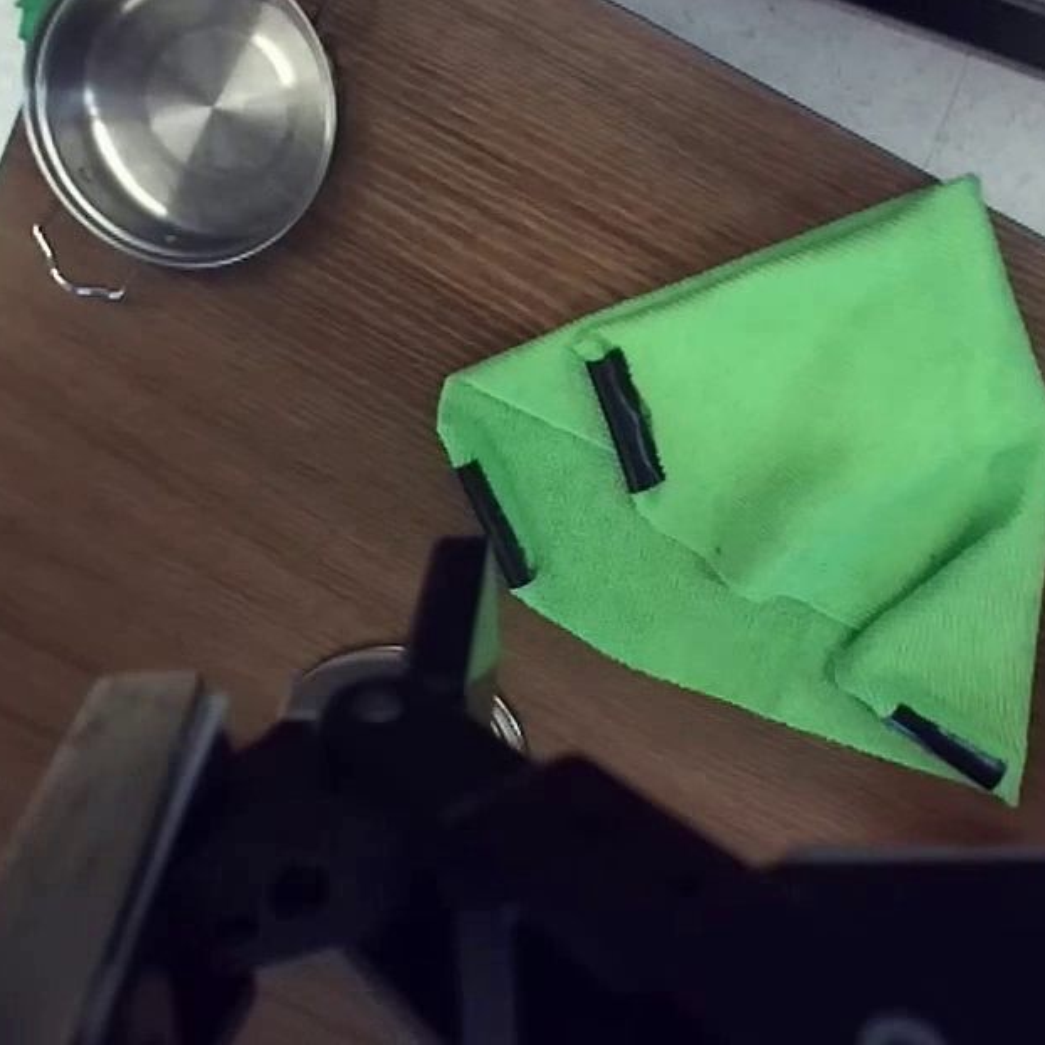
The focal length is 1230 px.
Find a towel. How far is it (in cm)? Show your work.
Location: (755, 454)
Edges: (695, 277), (879, 755)
Apparent span = √((879 − 695)² + (755 − 277)²) = 512 px
Real span ≈ 17.8 cm
Depth = focal length × real span ÷ apparent span = 1230 × 17.8 ÷ 512 = 42.8 cm
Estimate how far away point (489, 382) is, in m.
0.41
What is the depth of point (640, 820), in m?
0.09
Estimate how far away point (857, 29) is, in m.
1.08
